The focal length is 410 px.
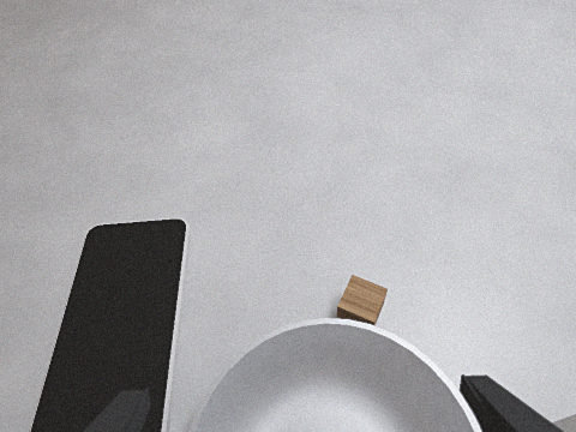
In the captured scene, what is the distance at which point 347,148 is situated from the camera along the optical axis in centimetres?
33.2

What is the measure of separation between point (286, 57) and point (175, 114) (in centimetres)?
12.6

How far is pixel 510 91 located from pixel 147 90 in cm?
33.3

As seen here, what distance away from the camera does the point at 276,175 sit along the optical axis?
12.66 inches

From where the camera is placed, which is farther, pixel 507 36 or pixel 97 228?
pixel 507 36

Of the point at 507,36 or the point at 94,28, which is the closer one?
the point at 507,36

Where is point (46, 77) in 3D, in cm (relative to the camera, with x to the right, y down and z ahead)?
(-25.1, -14.4, 42.4)

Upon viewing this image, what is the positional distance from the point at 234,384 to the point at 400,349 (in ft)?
0.289

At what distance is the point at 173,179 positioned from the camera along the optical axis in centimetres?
32.8

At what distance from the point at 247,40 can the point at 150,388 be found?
13.76 inches

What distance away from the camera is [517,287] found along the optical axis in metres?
0.254

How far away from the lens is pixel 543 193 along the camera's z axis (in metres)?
0.292

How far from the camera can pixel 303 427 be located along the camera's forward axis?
0.706 feet

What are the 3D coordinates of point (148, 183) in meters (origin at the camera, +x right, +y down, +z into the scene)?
(-0.112, -0.027, 0.328)

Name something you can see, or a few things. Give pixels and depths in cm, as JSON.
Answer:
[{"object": "block", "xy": [361, 301], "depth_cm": 23.3}, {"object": "phone", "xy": [119, 325], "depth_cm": 25.2}]

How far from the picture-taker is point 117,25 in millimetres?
471

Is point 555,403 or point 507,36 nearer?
point 555,403

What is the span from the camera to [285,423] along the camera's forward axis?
217mm
